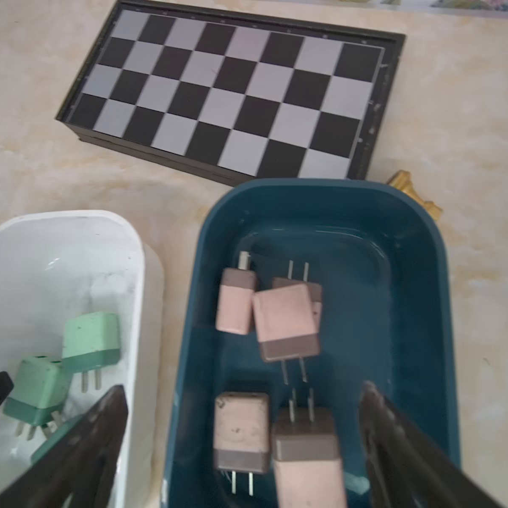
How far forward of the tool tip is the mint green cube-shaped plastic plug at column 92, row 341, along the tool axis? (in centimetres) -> 13.0 centimetres
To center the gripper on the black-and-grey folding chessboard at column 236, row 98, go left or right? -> left
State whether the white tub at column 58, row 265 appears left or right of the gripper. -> left
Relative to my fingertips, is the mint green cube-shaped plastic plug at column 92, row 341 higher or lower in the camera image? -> higher
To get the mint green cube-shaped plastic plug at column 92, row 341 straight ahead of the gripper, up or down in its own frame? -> down
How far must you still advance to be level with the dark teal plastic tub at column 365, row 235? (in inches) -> 6.7 inches
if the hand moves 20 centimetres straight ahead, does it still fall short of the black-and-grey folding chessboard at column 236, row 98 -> yes
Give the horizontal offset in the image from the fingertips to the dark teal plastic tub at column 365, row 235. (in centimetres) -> 10.6 centimetres right
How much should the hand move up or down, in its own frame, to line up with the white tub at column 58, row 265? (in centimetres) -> 6.0 centimetres down
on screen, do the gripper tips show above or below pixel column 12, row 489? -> above
